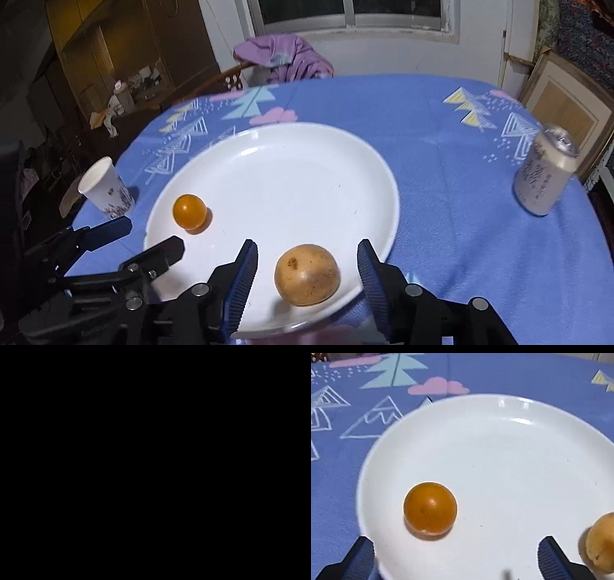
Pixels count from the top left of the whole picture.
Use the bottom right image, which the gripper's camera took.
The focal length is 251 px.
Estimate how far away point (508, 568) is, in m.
0.172
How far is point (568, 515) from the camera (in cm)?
20.6
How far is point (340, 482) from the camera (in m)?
0.227
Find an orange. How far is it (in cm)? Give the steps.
Pixel: (429, 510)
Endpoints: (403, 510), (457, 510)
Size in the image = 457 - 403 = 54 px
Actual size ~ 3.7 cm
Distance from the camera = focal length * actual size / size in the image = 251 * 3.7 / 54 = 17.2 cm
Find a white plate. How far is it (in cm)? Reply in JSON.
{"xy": [541, 451], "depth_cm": 25.9}
